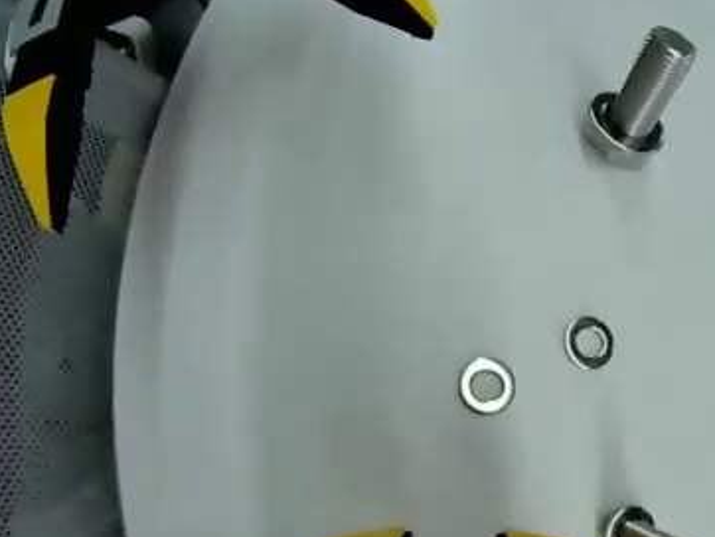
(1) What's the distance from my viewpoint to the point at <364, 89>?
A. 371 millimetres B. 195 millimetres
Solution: B
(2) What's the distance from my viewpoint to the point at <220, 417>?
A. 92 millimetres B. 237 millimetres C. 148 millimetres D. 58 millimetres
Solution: C
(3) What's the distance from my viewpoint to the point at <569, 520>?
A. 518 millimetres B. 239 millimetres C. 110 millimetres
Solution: C
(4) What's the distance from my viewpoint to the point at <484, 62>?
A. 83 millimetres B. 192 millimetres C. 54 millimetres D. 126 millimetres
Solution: B
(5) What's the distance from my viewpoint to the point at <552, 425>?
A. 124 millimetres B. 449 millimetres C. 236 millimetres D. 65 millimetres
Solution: A
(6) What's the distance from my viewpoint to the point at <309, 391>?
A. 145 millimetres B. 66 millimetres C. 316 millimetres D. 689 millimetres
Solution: A
